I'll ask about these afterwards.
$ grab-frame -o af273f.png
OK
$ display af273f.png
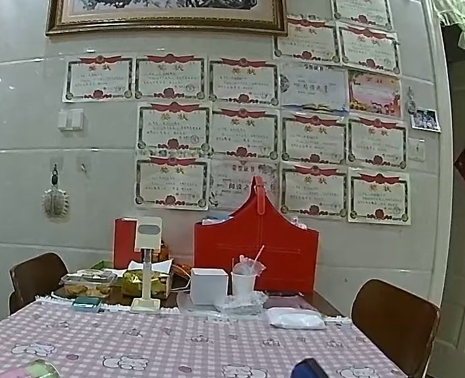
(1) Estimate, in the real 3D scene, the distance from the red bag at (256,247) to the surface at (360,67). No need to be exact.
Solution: I'd say 3 feet.
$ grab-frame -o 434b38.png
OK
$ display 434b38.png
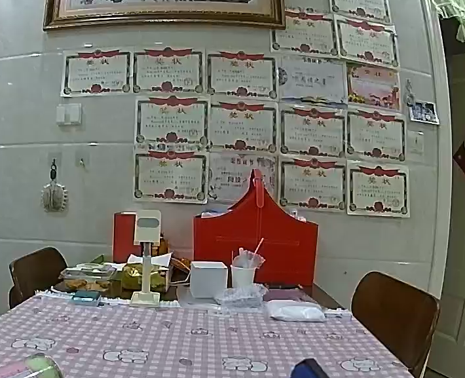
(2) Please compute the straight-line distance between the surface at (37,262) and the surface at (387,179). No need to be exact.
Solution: It's about 4 feet.
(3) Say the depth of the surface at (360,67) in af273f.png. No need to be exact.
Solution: It's 5 feet away.
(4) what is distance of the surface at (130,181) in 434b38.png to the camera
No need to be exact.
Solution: Its depth is about 5 feet.
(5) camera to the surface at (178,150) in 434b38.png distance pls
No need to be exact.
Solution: Around 5 feet.
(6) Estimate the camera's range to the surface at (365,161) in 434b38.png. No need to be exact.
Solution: About 5 feet from the camera.
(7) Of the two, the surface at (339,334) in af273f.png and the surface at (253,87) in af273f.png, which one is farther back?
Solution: The surface at (253,87) in af273f.png is the more distant one.
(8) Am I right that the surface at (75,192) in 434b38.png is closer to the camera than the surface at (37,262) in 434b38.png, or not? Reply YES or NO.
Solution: NO
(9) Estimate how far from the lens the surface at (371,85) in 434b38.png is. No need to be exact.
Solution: It's roughly 5 feet from the lens.
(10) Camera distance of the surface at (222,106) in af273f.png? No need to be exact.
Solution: The surface at (222,106) in af273f.png sits about 5 feet away.
